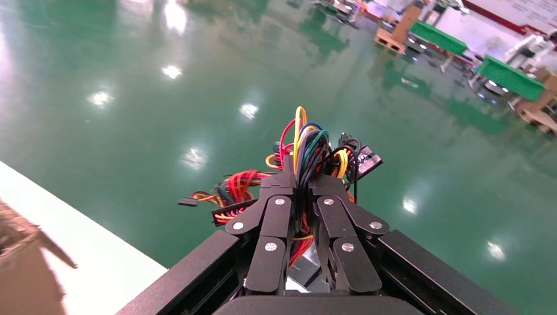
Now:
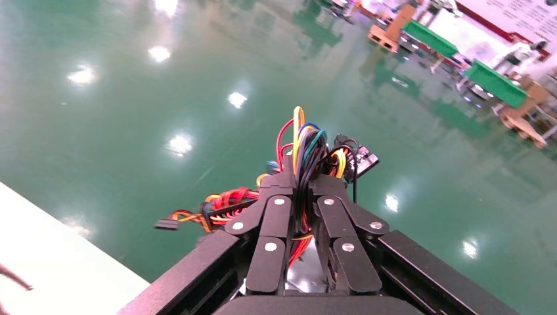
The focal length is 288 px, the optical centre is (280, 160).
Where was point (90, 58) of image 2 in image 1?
[108, 78]
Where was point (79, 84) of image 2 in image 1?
[99, 103]
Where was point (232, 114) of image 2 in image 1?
[243, 124]
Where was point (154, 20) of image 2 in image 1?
[165, 39]
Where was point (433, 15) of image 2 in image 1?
[440, 14]
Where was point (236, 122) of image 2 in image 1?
[248, 131]
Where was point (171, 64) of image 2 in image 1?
[184, 79]
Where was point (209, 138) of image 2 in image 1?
[223, 147]
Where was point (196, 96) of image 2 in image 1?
[209, 108]
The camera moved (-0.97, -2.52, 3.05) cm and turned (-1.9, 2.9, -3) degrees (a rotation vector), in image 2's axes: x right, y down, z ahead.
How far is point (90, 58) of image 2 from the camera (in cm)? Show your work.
In image 1: (108, 78)
Lens distortion: small
Without the rotation = (108, 78) rotated by (1.9, -2.9, 3) degrees = (91, 55)
Parallax in y = 55 − 58 = -3 px, too small to triangulate
Depth by eye ≈ 163.1 cm
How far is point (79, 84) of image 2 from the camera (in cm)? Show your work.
In image 1: (99, 103)
Lens distortion: small
Without the rotation = (99, 103) rotated by (1.9, -2.9, 3) degrees = (80, 81)
Parallax in y = 81 − 84 = -3 px, too small to triangulate
Depth by eye ≈ 147.3 cm
